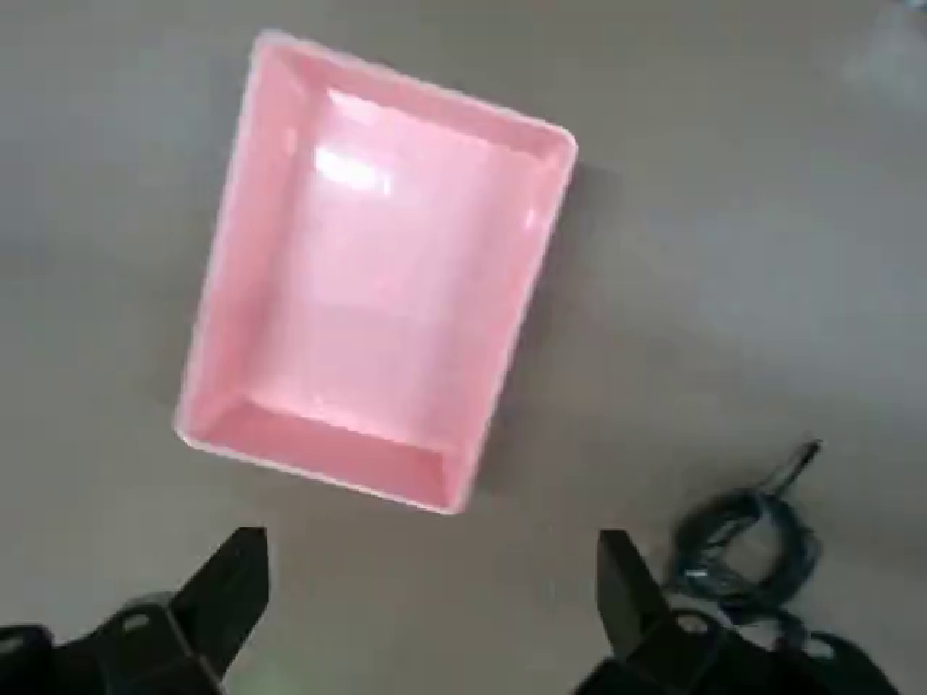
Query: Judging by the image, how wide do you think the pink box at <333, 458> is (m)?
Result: Around 0.256m across.
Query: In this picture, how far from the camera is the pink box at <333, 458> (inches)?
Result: The pink box at <333, 458> sits about 19.4in away.
